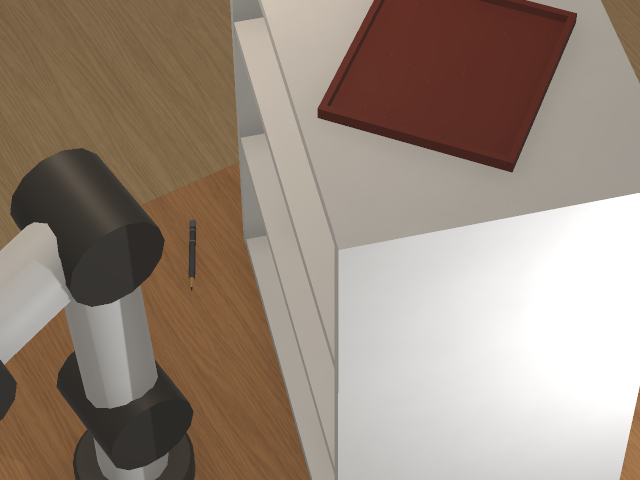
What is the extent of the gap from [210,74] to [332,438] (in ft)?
5.11

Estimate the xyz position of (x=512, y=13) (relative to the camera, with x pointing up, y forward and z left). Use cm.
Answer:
(21.7, 186.4, -18.4)

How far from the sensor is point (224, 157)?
3353 mm

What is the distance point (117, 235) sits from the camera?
180.9 centimetres

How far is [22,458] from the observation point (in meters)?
2.24

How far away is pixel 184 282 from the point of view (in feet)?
7.88

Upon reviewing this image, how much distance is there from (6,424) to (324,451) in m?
0.37

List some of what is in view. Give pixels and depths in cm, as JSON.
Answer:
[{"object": "pencil", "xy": [192, 252], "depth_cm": 242.0}]

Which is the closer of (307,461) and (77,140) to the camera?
(307,461)

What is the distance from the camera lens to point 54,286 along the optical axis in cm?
181.8

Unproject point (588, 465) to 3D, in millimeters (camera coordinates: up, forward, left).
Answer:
(-240, 2078, -286)

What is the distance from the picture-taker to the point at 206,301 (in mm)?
2382

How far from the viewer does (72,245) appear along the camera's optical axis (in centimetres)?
180.7

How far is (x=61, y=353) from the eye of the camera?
2335 millimetres

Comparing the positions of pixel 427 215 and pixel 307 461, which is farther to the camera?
pixel 307 461

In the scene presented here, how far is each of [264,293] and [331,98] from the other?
2.040ft

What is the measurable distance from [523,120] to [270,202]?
0.50 meters

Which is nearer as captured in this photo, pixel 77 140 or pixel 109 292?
pixel 109 292
